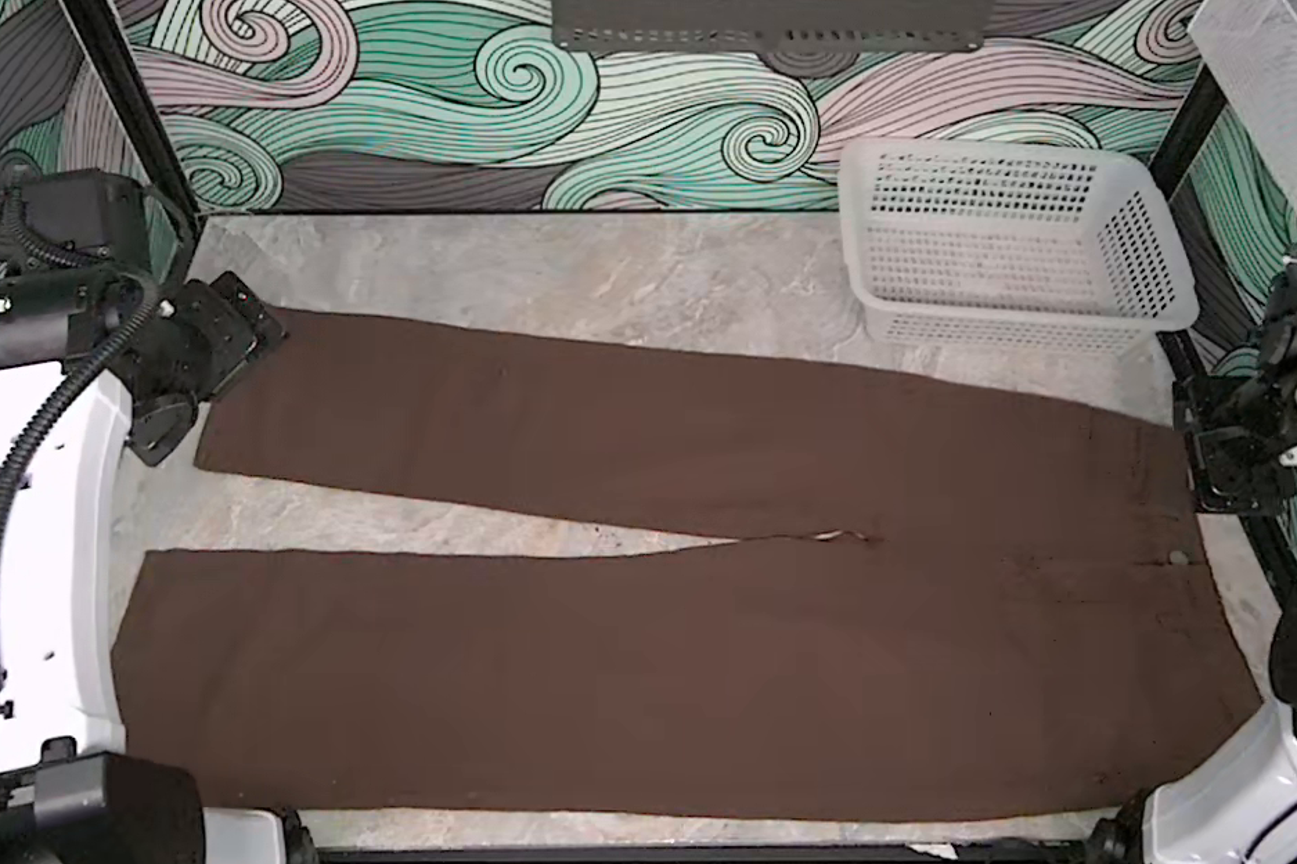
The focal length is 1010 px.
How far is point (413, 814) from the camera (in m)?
0.808
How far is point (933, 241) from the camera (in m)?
1.218
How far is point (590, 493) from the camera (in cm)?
99.4
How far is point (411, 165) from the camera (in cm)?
124.1
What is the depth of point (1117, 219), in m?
1.177
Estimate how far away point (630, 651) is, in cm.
90.6
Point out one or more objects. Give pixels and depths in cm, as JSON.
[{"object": "white plastic laundry basket", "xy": [948, 248], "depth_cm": 121.6}]
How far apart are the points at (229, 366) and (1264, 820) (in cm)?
67.7
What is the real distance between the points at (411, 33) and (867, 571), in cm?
72.9
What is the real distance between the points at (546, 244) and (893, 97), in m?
0.447
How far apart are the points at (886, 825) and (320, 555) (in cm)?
54.4
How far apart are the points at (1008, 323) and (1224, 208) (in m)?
0.318
